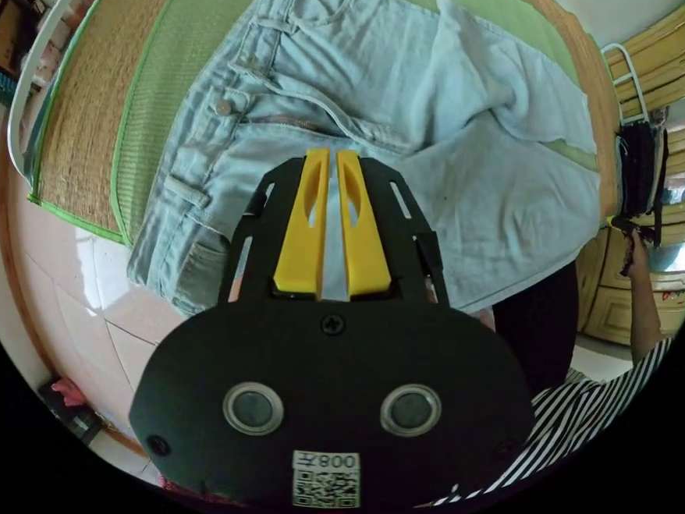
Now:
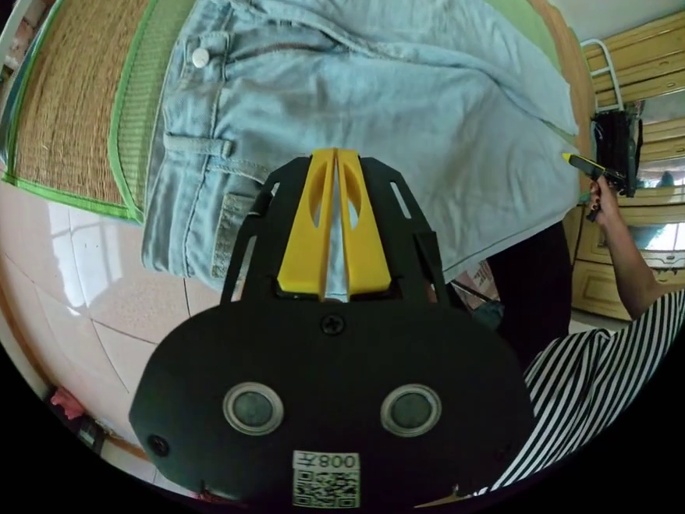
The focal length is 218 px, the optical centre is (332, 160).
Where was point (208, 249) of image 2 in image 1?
[172, 282]
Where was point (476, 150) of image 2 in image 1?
[456, 197]
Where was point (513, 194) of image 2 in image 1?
[507, 240]
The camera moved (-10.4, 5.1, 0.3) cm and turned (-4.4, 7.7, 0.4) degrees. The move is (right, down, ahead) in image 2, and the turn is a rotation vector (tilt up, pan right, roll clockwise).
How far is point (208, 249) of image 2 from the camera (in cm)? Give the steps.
Match in image 1: (172, 282)
Lens distortion: too large to triangulate
Estimated depth ≈ 19.5 cm
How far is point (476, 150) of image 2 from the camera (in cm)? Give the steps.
Match in image 1: (456, 197)
Lens distortion: too large to triangulate
Estimated depth ≈ 35.4 cm
